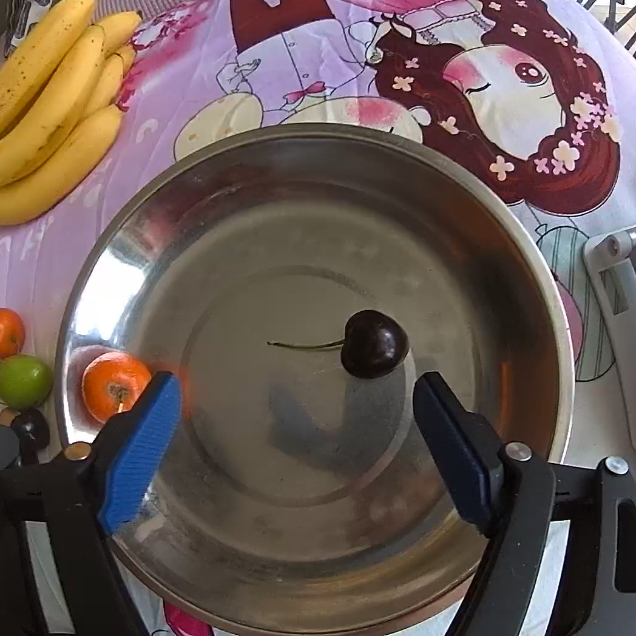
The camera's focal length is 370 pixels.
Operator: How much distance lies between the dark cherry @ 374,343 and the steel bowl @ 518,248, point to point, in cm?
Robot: 6.8 centimeters
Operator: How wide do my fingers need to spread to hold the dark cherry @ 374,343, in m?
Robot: 0.028 meters
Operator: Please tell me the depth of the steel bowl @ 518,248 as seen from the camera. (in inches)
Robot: 4.8 inches
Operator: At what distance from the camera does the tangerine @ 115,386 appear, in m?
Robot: 0.151 meters
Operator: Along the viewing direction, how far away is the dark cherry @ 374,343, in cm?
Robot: 14.0 centimeters
